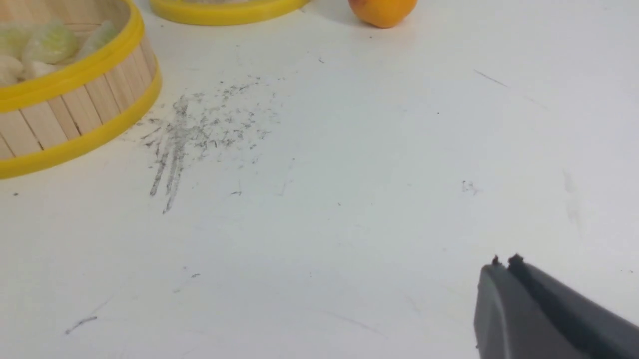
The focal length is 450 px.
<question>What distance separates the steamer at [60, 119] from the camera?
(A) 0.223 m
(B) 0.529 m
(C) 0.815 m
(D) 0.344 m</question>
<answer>(D) 0.344 m</answer>
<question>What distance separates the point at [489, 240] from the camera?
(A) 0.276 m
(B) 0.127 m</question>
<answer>(A) 0.276 m</answer>
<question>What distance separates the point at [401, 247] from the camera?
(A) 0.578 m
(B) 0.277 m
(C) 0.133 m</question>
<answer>(B) 0.277 m</answer>
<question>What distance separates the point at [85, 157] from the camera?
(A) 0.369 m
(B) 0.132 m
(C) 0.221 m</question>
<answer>(A) 0.369 m</answer>
